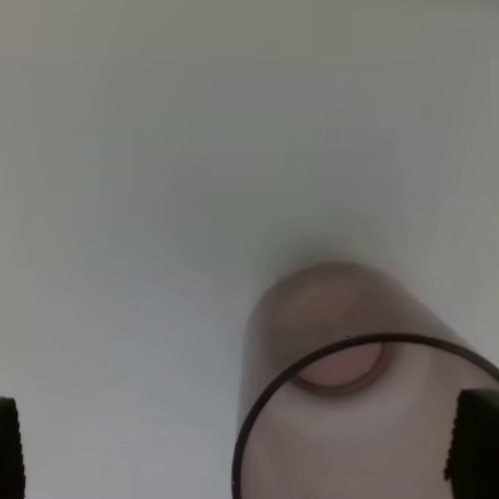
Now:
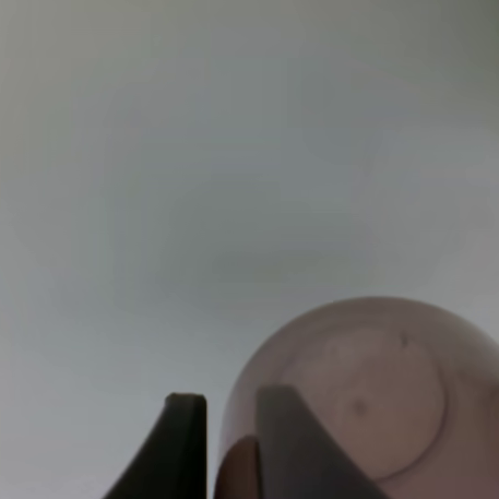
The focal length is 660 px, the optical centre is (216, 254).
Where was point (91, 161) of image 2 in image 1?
[75, 45]
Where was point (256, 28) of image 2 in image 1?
out of view
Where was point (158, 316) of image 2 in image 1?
[143, 193]
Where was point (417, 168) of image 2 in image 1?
[382, 49]
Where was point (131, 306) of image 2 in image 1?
[117, 184]
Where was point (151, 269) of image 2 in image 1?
[135, 149]
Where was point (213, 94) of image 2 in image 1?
out of view
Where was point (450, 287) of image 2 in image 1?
[410, 162]
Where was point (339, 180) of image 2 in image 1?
[309, 62]
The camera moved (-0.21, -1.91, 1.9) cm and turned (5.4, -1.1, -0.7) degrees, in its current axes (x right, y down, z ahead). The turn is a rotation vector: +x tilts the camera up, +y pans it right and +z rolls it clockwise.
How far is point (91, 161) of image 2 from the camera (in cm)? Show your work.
Match in image 1: (75, 45)
Lens distortion: small
Corrected for the turn = (75, 45) rotated by (-5.4, 1.1, 0.7) degrees = (94, 111)
Disparity in y = 111 − 161 = -50 px
Pixels from centre = 111 − 254 = -143 px
Depth = (focal length × move down − pixels from centre × move ahead) ÷ disparity = (660 × (-1.91) − (-143) × 1.9) ÷ (-50) = (-1260.6 − (-271.7)) ÷ (-50) = -988.9 ÷ (-50) = 19.8 cm
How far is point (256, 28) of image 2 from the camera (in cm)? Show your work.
Match in image 1: out of view, so can't triangulate
Depth ≈ 19.6 cm
